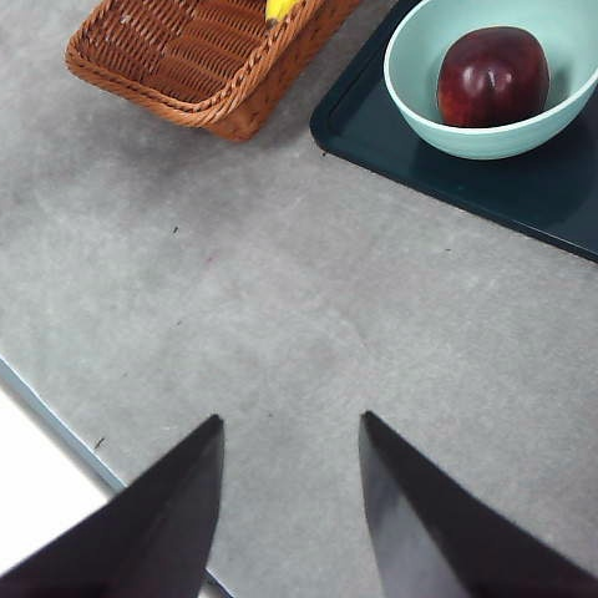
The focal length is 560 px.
- the tray seen at [593, 193] sideways correction: 16.9 centimeters right
- the bowl seen at [573, 30] alignment move from the gripper axis: 16.2 centimeters right; 9.8 centimeters up
- the tray seen at [593, 193] along-axis offset from the fingertips: 21.0 centimeters
- approach-axis distance from the fingertips to the bowl seen at [573, 30]: 25.1 centimeters
- Image-frame vertical shift to point the gripper at the tray seen at [593, 193]: up
